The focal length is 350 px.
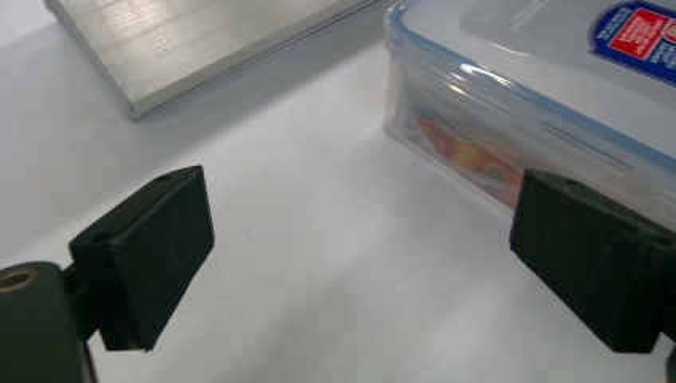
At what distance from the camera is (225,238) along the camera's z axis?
0.17m

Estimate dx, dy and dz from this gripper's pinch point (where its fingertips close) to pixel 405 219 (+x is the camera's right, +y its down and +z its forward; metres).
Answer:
(0.024, 0.012, 0.061)

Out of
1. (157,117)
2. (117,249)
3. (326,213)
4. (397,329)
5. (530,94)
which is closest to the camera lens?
(117,249)

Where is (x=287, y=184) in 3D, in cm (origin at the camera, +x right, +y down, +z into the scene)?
(-2.7, -0.4, 18.5)

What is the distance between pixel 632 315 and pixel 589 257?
1.3 cm

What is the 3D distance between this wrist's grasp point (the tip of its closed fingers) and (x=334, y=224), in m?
0.06

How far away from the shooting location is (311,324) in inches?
5.68

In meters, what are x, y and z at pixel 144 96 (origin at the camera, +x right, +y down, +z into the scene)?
(-0.115, -0.056, 0.203)

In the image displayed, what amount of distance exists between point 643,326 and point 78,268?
4.29 inches

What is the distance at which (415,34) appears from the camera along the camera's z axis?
0.506 feet

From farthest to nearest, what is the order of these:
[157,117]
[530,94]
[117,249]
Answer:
[157,117] → [530,94] → [117,249]

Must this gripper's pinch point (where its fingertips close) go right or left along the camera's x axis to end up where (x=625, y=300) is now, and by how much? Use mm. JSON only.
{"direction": "right", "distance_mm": 46}

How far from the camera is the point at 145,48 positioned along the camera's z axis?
0.23 m

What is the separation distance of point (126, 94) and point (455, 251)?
0.20 m

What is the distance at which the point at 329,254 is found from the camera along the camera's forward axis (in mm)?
162

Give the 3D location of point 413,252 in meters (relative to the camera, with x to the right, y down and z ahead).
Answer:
(0.035, 0.029, 0.162)

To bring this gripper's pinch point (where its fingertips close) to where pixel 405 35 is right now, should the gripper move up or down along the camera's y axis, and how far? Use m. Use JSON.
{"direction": "up", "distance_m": 0.071}

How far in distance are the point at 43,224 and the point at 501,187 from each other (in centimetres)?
22.8

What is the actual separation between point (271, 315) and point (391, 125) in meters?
0.12

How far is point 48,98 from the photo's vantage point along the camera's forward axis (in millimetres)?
224

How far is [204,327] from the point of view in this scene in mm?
144

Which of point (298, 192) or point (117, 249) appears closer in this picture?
point (117, 249)

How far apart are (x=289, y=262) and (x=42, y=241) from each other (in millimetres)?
122

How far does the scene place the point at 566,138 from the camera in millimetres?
120

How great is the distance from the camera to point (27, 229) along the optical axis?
0.17 metres

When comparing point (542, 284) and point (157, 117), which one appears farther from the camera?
point (157, 117)

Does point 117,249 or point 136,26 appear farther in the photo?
point 136,26
